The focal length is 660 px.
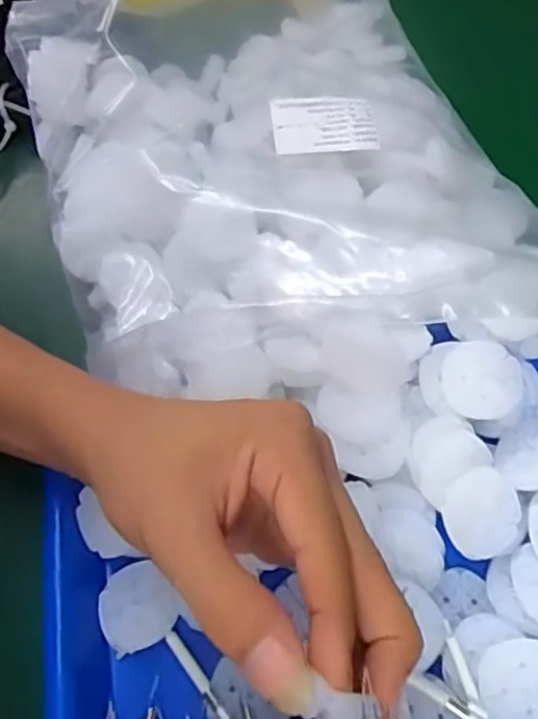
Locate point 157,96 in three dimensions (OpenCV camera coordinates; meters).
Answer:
(-0.069, -0.162, 0.396)

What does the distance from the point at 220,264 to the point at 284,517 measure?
150mm

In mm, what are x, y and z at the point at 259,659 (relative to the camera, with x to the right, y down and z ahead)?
(-2, 86, 197)

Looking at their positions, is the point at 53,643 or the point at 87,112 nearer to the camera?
the point at 53,643

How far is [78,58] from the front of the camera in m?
0.406

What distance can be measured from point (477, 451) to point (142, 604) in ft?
0.544

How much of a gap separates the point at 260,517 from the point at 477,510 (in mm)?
98

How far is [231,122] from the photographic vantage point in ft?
1.302

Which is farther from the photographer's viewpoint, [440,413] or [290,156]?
[290,156]

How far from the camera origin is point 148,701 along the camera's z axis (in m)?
0.297

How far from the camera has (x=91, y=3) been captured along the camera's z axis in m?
0.403

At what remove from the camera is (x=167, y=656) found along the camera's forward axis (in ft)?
0.993

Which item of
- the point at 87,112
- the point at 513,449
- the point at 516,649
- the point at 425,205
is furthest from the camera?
the point at 87,112

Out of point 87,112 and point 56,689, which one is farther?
point 87,112

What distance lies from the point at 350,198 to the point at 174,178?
0.310 feet

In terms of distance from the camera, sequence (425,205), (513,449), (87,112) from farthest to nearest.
(87,112) → (425,205) → (513,449)

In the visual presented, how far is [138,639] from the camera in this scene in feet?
1.004

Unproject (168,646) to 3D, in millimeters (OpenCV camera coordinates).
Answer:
(-44, 126, 304)

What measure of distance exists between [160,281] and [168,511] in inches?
5.86

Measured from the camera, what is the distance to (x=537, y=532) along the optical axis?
0.931 ft

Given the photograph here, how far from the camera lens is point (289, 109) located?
1.221 feet

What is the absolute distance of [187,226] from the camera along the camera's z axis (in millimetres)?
339
